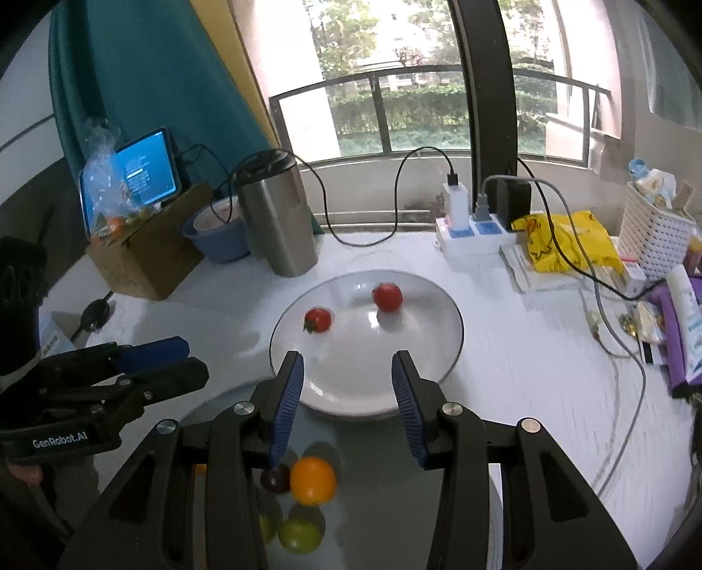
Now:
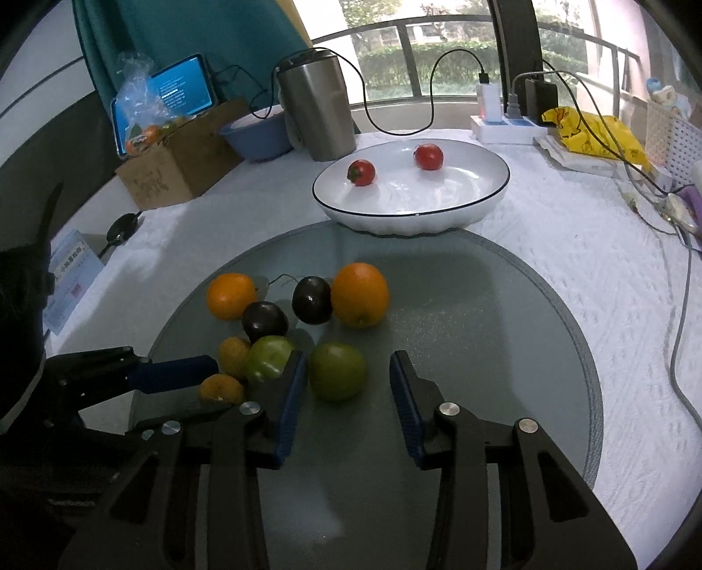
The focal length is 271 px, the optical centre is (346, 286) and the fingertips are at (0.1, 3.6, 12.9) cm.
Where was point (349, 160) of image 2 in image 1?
[305, 303]
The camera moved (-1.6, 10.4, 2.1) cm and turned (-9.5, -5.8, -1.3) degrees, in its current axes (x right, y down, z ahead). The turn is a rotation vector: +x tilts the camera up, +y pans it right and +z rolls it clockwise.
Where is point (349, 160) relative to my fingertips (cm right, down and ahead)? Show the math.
In image 1: (305, 303)
Lens distortion: too large to triangulate
Estimated depth ≈ 27.3 cm
Right of the camera ≈ 0.2 cm
Down from the camera ≈ -13.8 cm
Offset = (right, down, depth) - fingertips = (0.2, -13.8, 27.3) - (0.1, 3.6, 12.9) = (0.1, -17.4, 14.4) cm
Would the fingertips close on that exact spot? no
